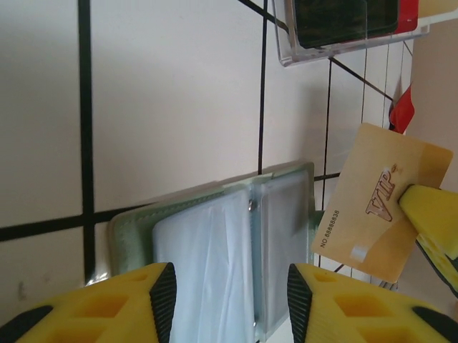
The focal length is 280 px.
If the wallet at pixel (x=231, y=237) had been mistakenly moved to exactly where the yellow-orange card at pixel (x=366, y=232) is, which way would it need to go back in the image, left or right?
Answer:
left
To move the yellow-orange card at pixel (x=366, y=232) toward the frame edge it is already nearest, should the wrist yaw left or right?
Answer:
left
